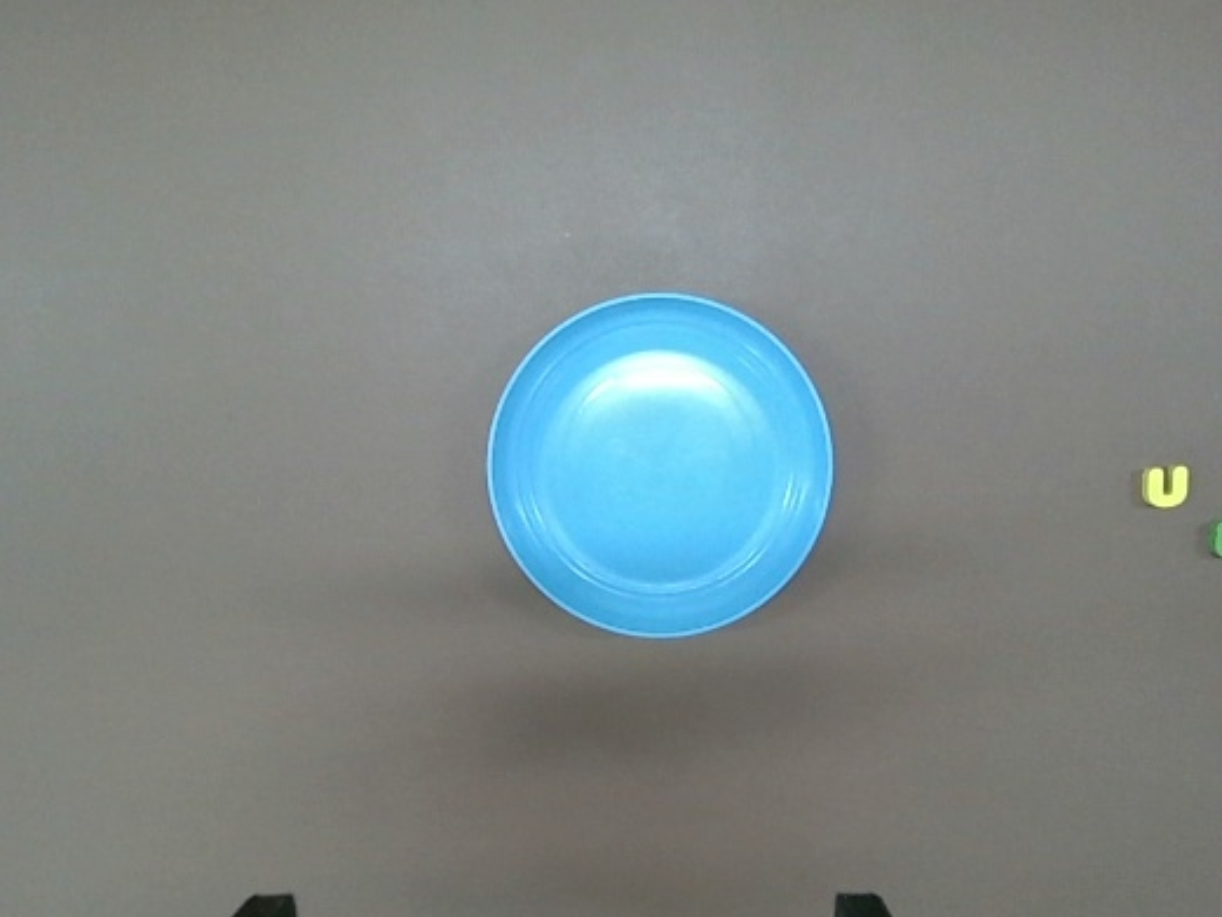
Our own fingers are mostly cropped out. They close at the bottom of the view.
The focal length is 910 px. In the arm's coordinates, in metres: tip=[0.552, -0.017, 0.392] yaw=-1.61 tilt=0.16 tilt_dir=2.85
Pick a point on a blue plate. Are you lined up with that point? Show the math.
Blue plate: pixel (662, 460)
Where the gripper would land: (634, 519)
Offset right in the picture ≈ 0.018 m
Offset up in the picture ≈ 0.034 m
Picture right, in the arm's axes = (cos(yaw), sin(yaw)) = (cos(-1.61), sin(-1.61)) = (-0.039, -0.999)
Picture up, in the arm's axes = (-sin(yaw), cos(yaw)) = (0.999, -0.039)
Move = offset right × picture right + offset up × picture up = 0.018 × (-0.039, -0.999) + 0.034 × (0.999, -0.039) = (0.033, -0.019) m
Target = tip + move = (0.552, -0.017) + (0.033, -0.019) = (0.585, -0.036) m
Length of the move = √(0.033² + (-0.019)²) = 0.038 m
Lined up (within 0.02 m)? 0.038 ≥ 0.02, so no
